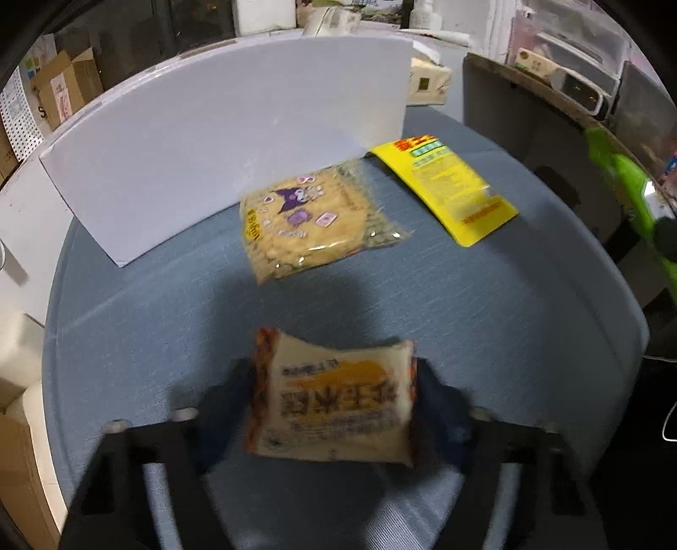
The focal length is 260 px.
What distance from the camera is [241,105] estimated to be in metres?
0.12

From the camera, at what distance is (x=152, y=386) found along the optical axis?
11.4cm

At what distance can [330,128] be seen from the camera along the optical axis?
0.17m

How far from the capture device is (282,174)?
18.7cm

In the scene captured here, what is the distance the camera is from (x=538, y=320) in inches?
5.26

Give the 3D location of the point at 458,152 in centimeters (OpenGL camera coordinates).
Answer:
(14.0, 15.7, -23.6)

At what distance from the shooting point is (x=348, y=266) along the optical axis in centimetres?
15.3

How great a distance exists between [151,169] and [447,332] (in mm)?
204

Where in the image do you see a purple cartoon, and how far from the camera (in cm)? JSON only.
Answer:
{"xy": [313, 220], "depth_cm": 15.0}

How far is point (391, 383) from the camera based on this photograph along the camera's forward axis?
100 mm

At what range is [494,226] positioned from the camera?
0.16 metres

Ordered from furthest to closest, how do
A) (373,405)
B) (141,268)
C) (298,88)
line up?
(141,268), (298,88), (373,405)

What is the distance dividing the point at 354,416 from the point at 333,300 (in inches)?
2.59

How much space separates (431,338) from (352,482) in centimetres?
8.3

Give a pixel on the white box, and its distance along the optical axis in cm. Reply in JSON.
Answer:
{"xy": [212, 147], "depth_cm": 13.6}

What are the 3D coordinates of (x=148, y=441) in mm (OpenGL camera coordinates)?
(-58, -47, -56)

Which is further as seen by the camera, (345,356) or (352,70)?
(352,70)

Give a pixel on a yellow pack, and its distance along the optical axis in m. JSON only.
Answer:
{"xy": [449, 186], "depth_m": 0.177}

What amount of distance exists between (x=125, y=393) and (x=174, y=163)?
0.479 feet

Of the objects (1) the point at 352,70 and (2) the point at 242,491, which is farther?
(1) the point at 352,70
